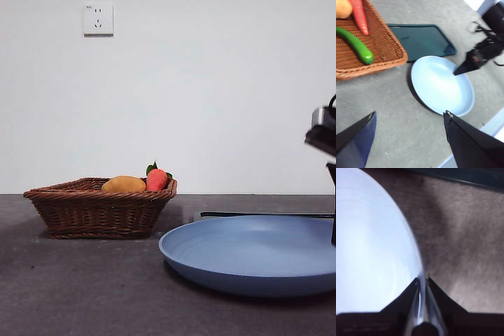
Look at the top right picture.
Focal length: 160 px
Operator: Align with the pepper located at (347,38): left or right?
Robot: left
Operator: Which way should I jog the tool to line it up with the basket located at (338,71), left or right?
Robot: left
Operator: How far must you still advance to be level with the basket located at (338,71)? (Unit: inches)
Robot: 6.3 inches
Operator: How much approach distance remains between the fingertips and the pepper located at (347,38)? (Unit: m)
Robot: 0.281 meters
